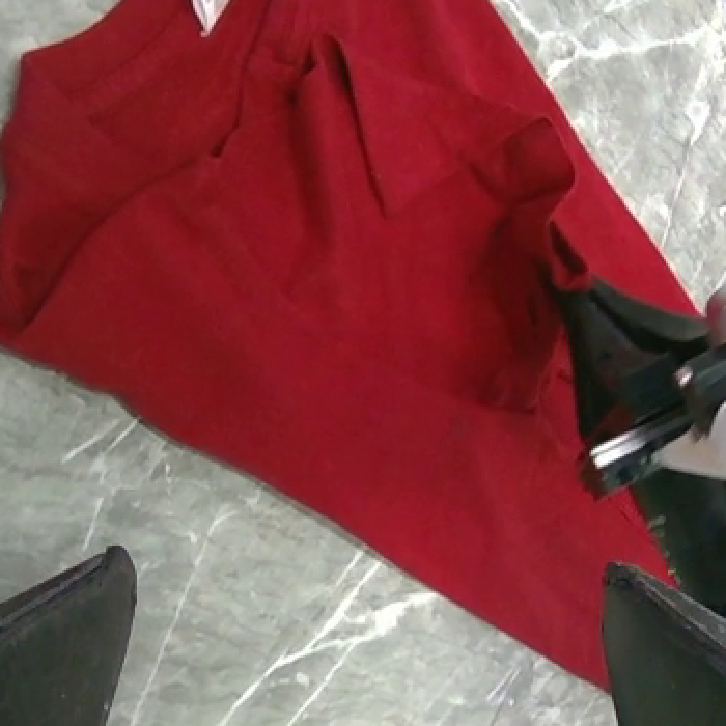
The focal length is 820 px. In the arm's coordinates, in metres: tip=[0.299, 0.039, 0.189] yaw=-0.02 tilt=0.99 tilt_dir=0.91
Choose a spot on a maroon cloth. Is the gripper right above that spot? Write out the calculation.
Maroon cloth: at (291, 231)
Spot straight below the gripper: (40, 474)
Offset right in the image ~ 0.097 m
Offset up in the image ~ 0.091 m
Image right, in the arm's axes = (cos(yaw), sin(yaw)) = (cos(-0.02), sin(-0.02)) = (1.000, -0.020)
Image up, in the arm's axes = (-sin(yaw), cos(yaw)) = (0.020, 1.000)
Move = offset right * image right + offset up * image up = 0.097 * (1.000, -0.020) + 0.091 * (0.020, 1.000) = (0.099, 0.089) m
Target = tip + move = (0.299, 0.039) + (0.099, 0.089) = (0.398, 0.128) m
Length of the move = sqrt(0.099**2 + 0.089**2) = 0.133 m
Lined up (within 0.02 m)? 0.133 >= 0.02, so no
